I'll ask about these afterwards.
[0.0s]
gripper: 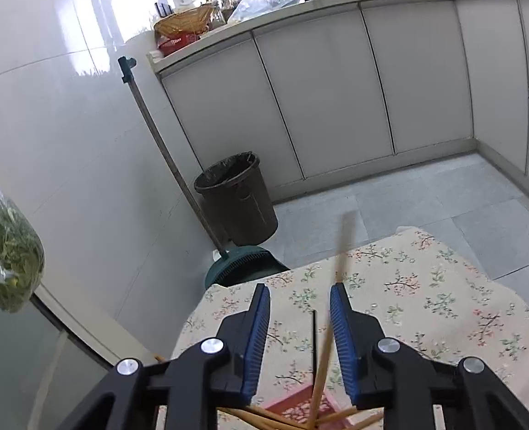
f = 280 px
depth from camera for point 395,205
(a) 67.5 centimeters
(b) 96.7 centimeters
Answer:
(b)
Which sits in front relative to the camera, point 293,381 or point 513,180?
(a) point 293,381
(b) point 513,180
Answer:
(a)
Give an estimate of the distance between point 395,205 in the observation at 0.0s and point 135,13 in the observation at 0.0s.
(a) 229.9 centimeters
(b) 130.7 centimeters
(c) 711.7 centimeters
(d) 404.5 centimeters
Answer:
(b)
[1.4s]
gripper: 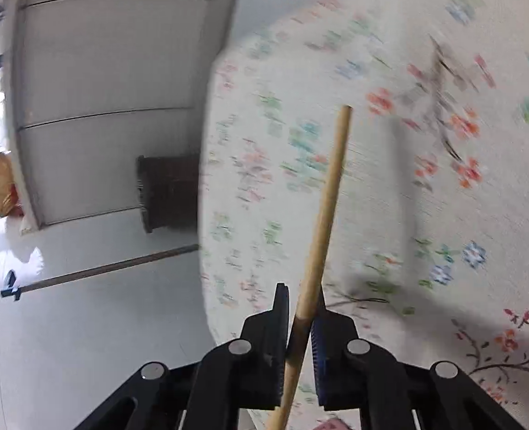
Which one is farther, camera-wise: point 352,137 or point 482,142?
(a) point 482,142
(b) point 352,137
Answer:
(b)
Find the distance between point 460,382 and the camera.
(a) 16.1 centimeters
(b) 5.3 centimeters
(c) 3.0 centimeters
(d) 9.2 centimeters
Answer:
(b)
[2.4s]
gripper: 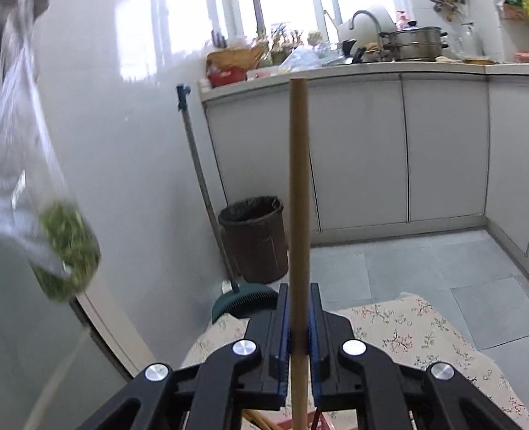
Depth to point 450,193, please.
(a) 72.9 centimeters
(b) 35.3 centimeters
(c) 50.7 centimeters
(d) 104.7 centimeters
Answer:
(d)
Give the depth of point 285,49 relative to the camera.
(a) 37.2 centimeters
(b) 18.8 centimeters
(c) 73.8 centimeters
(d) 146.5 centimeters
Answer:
(d)
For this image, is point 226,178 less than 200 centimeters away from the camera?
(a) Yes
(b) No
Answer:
(a)
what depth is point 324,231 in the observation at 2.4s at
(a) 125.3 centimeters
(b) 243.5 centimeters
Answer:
(a)
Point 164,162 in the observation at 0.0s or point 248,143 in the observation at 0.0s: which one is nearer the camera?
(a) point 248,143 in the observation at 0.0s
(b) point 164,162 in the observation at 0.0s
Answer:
(b)
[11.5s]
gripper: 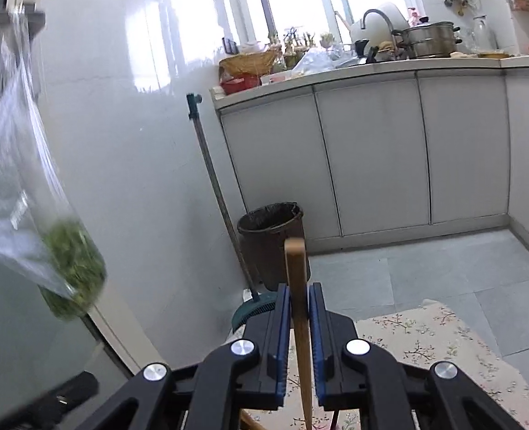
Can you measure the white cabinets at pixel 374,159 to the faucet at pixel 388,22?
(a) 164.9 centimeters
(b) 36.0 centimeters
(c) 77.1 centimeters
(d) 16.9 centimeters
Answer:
(c)
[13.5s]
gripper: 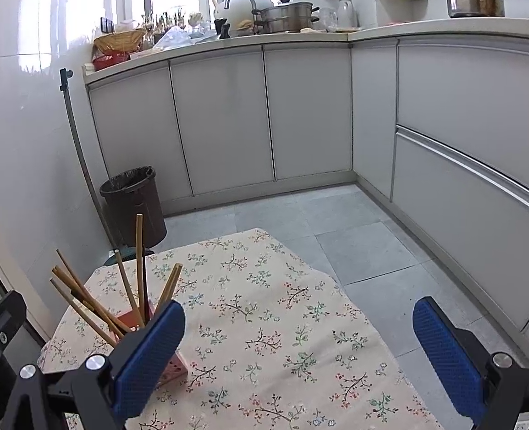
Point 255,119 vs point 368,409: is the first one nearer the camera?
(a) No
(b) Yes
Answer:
(a)
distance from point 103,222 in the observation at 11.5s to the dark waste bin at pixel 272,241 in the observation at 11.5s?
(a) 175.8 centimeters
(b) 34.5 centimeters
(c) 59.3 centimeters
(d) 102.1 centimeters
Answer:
(c)
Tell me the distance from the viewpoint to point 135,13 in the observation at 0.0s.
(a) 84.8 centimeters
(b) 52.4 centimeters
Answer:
(a)
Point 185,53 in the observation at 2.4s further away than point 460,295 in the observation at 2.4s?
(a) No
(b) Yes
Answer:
(b)
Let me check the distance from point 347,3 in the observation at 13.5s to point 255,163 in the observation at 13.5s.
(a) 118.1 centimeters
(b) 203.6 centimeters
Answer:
(a)
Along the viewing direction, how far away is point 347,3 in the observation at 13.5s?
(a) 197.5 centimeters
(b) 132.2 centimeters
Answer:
(b)
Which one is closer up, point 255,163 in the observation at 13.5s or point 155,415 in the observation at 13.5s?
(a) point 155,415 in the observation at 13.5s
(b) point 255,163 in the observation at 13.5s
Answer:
(a)
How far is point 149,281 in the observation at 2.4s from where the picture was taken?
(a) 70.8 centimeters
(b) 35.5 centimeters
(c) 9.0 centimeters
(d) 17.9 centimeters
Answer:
(a)
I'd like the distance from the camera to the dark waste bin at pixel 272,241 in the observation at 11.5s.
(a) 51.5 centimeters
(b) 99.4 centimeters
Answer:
(b)
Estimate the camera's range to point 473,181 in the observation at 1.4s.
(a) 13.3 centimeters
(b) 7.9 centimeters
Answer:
(b)
